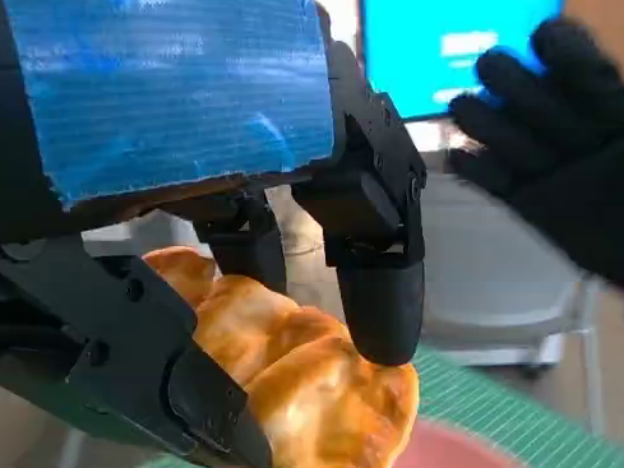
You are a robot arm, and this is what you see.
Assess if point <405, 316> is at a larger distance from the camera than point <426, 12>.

no

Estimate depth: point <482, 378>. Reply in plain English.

The depth of point <482, 378> is 0.517 m.

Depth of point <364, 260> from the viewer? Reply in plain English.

In camera coordinates, point <364, 260> has a depth of 0.134 m.

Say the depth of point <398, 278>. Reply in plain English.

Point <398, 278> has a depth from the camera of 0.133 m.

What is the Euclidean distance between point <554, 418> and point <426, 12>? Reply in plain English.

Going straight from point <554, 418> to point <426, 12> covers 1.002 m.

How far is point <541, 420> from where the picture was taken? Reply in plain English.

From where the picture was taken, point <541, 420> is about 0.445 m away.

